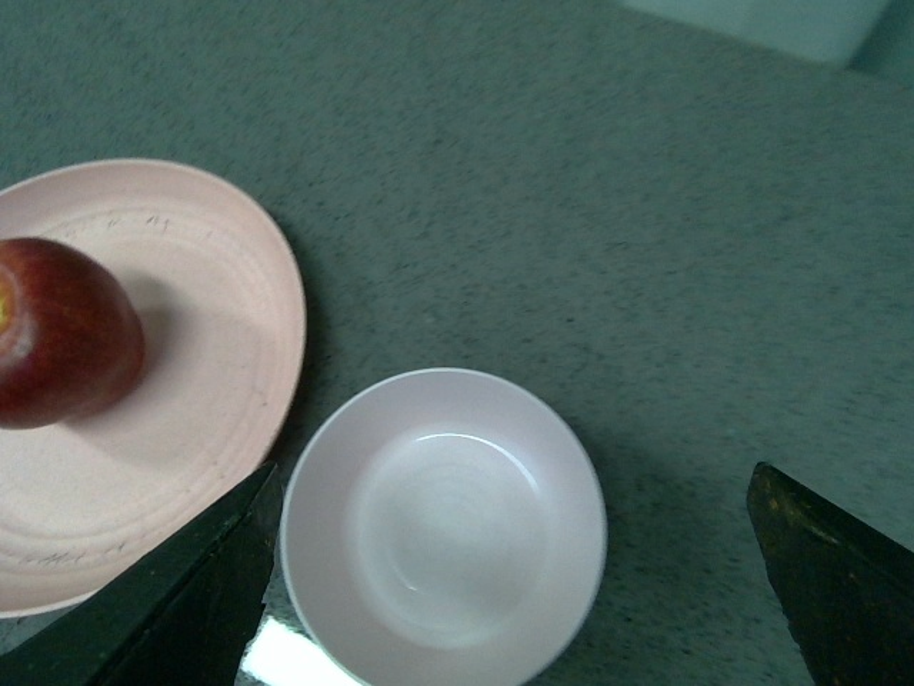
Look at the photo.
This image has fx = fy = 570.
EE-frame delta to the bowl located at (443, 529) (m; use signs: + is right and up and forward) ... -0.015, -0.127, +0.104
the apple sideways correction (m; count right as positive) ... -0.167
